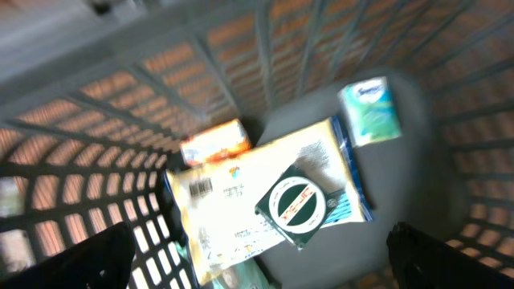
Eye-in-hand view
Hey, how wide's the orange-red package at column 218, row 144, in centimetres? About 3.6cm.
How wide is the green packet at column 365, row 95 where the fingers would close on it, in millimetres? About 55mm.
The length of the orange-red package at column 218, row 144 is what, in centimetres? About 7.4cm.
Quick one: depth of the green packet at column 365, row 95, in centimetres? About 30.9cm.
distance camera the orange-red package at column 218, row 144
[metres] About 0.284m.
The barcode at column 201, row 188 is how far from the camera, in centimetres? About 29.1cm.
